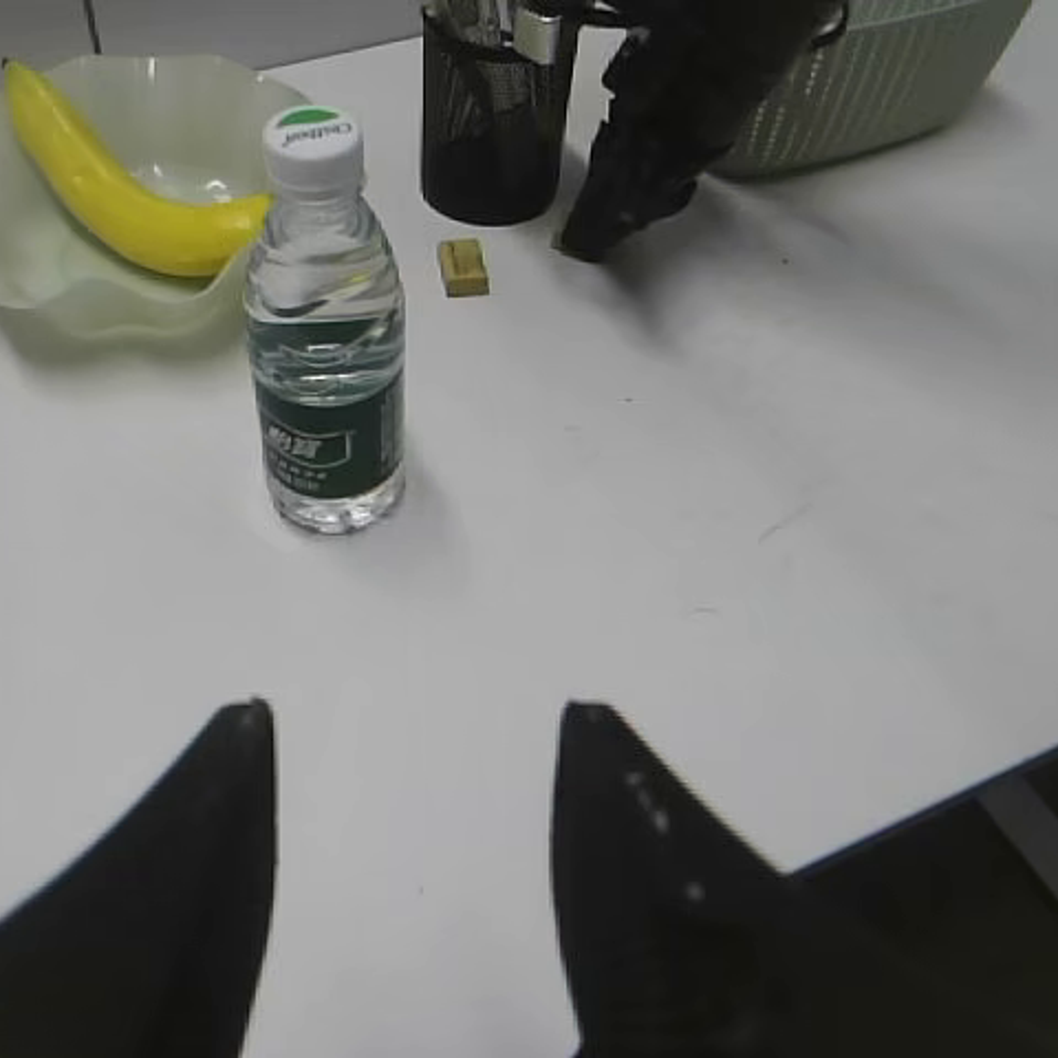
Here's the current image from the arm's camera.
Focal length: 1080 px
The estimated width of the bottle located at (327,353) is 5.6 centimeters.
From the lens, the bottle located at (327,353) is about 37.4 centimeters away.
